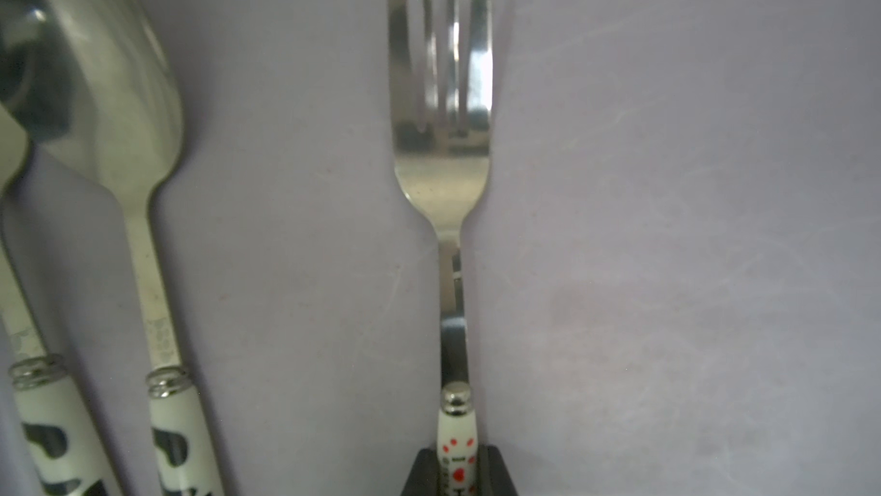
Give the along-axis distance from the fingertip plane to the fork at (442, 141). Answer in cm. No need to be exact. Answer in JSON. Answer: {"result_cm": 2}
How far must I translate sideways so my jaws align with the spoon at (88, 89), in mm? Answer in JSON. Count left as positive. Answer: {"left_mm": 75}
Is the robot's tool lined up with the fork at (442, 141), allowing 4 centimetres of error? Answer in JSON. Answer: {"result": false}
